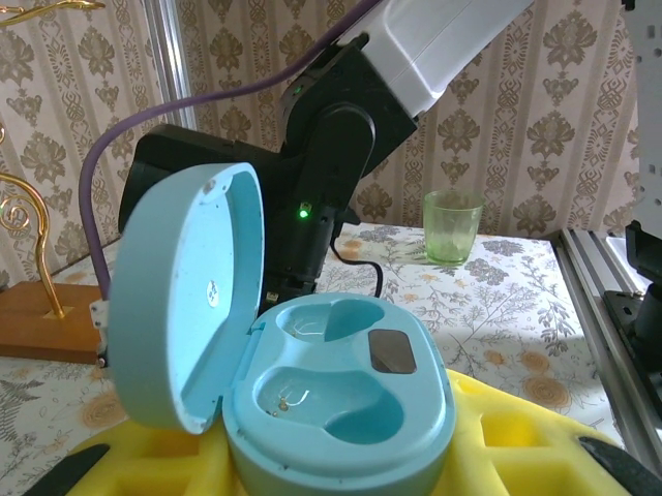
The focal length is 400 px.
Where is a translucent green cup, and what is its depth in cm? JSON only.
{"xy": [451, 212], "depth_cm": 53.4}
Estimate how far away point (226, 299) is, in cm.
9.6
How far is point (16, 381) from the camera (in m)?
0.396
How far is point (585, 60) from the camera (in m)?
0.577
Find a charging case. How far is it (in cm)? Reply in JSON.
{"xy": [329, 388], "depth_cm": 7.2}
